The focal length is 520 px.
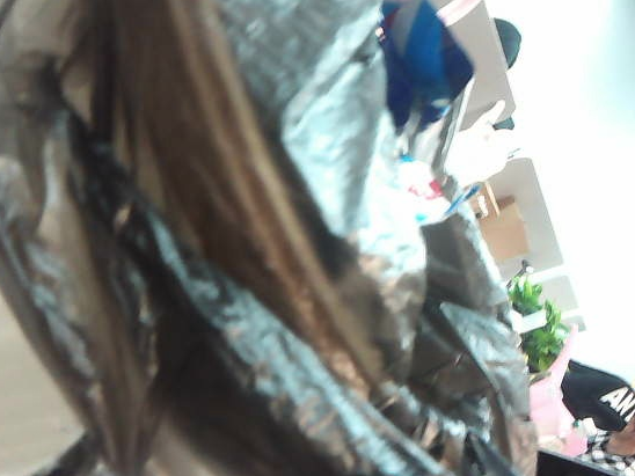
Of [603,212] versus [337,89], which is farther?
[603,212]

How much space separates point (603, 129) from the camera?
4.381 metres

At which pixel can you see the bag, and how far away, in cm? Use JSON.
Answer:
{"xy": [240, 253], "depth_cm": 9.9}

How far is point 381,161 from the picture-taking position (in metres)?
0.119

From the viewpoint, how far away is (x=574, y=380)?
1827 millimetres

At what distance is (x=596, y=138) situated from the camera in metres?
4.385

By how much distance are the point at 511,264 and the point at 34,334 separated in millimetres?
2029

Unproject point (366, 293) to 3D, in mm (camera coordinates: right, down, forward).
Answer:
(10, 12, 110)

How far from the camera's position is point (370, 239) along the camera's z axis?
4.37 inches

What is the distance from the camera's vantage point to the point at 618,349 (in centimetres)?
402.5

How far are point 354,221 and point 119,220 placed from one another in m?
0.045

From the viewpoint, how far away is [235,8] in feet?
0.346

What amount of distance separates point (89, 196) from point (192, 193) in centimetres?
1.8

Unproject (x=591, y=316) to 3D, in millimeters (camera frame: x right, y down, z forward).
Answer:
(2169, 624, 4133)

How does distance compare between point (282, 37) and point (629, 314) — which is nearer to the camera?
point (282, 37)

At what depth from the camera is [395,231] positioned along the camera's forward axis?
11.8 centimetres

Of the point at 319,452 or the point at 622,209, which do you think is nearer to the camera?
the point at 319,452
